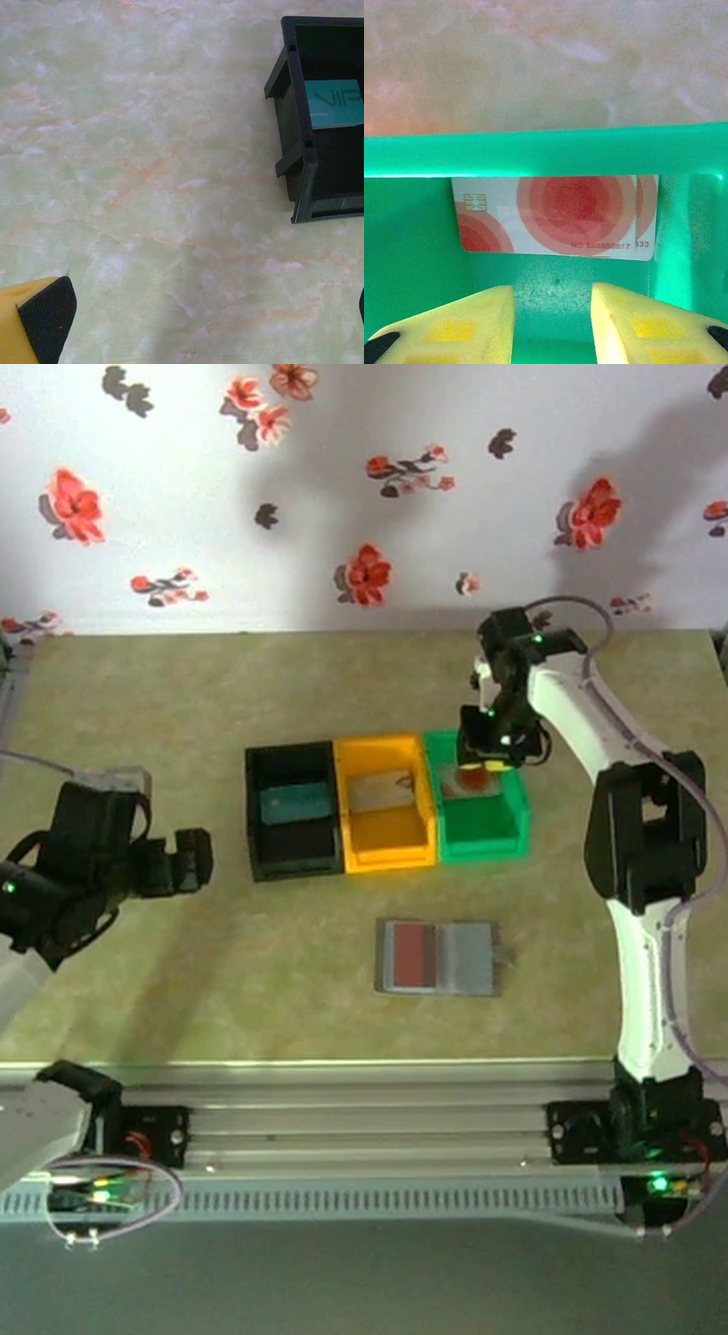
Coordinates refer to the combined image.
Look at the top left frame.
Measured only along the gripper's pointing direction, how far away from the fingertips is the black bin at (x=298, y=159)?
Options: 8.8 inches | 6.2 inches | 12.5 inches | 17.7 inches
6.2 inches
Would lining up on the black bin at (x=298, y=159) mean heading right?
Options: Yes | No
Yes
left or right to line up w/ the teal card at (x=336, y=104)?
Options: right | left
right
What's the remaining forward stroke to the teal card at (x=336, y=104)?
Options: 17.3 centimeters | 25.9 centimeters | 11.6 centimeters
25.9 centimeters
